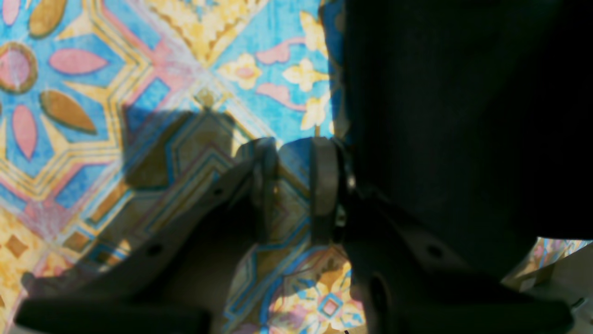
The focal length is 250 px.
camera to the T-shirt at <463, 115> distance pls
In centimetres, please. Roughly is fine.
13 centimetres
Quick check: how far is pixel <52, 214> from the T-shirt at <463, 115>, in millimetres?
188 millimetres
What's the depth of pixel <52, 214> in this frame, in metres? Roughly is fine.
0.09 metres
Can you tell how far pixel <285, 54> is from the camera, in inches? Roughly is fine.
4 inches
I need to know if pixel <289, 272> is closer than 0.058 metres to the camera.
no
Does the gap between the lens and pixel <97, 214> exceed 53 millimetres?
yes
